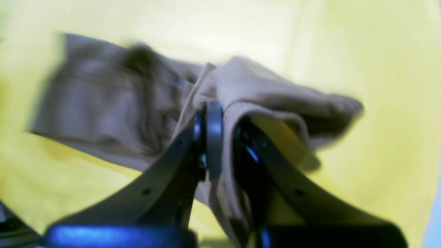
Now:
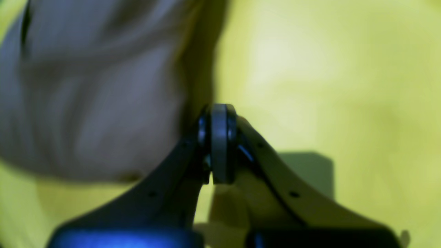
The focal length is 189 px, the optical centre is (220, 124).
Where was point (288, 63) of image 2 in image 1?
[189, 48]
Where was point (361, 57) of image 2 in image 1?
[219, 38]
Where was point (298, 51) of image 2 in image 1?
[192, 42]
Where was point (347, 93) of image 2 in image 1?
[218, 54]
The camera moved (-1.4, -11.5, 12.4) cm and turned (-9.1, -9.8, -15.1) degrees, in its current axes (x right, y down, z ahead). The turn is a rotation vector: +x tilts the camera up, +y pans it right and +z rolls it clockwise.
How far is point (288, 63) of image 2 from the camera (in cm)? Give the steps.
In image 1: (189, 48)
Lens distortion: small
Without the rotation = (189, 48) rotated by (9.1, 9.8, 15.1) degrees = (247, 9)
Parallax in y = 9 - 63 = -54 px
Pixels from centre = 9 - 124 = -115 px
Depth = (focal length * move down - pixels from centre * move ahead) / parallax = (189 * (-11.5) - (-115) * 12.4) / (-54) = (-2173.5 - (-1426)) / (-54) = -747.5 / (-54) = 13.8 cm
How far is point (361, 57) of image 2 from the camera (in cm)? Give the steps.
In image 1: (219, 38)
Lens distortion: small
Without the rotation = (219, 38) rotated by (9.1, 9.8, 15.1) degrees = (282, 4)
Parallax in x = 282 - 361 = -79 px
Pixels from centre = 282 - 220 = 62 px
Depth = (focal length * move right - pixels from centre * move ahead) / parallax = (189 * (-1.4) - 62 * 12.4) / (-79) = (-264.6 - 768.8) / (-79) = -1033.4 / (-79) = 13.1 cm
